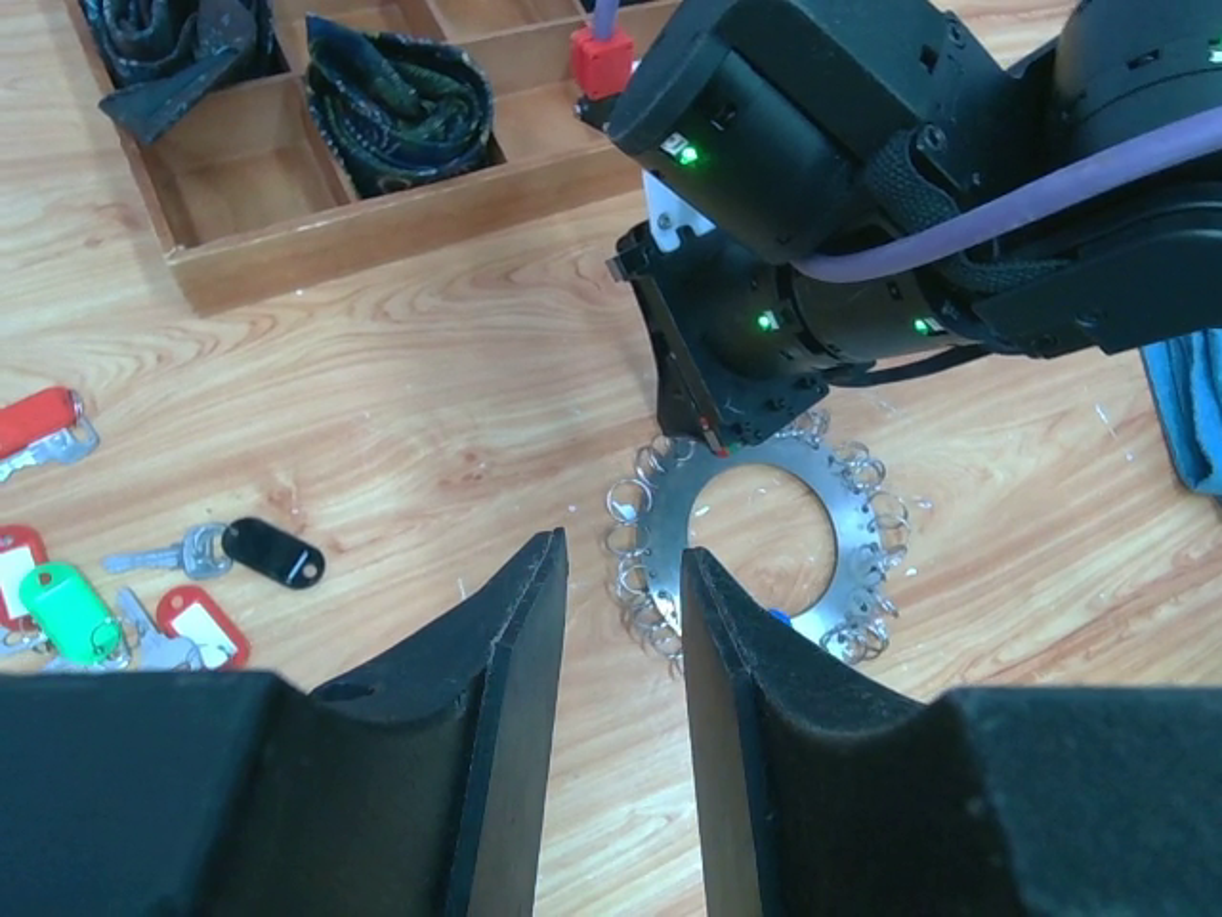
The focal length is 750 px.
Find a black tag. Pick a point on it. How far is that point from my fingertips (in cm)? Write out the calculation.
Where the fingertips would meet: pixel (619, 558), depth: about 14.9 cm
Black tag: pixel (264, 549), depth: about 34.4 cm
Forward = object depth - fingertip depth = 34.4 - 14.9 = 19.5 cm
Right of the fingertips: about -16.6 cm
Down from the fingertips: about 2.0 cm
Straight-line distance = sqrt(forward^2 + right^2 + down^2) = sqrt(19.5^2 + (-16.6)^2 + 2.0^2) = 25.7 cm
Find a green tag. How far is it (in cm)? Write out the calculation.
Pixel: (62, 600)
Opposite edges: (36, 568), (104, 658)
Apparent size = sqrt((104 - 36)^2 + (658 - 568)^2) = 113 px
Physical size: about 5.0 cm
Depth = focal length * physical size / apparent size = 750 * 5.0 / 113 = 33.2 cm
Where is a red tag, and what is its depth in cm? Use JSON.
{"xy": [188, 612], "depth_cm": 33.2}
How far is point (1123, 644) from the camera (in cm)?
43.4
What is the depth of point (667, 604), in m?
0.382
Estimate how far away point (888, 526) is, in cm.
42.4
